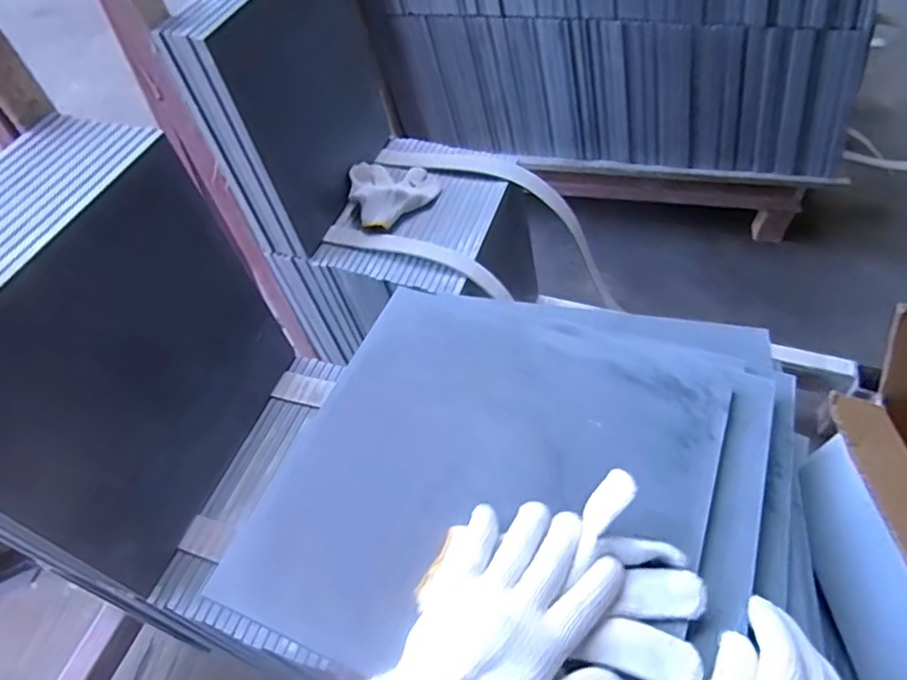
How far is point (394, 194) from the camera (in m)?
0.87
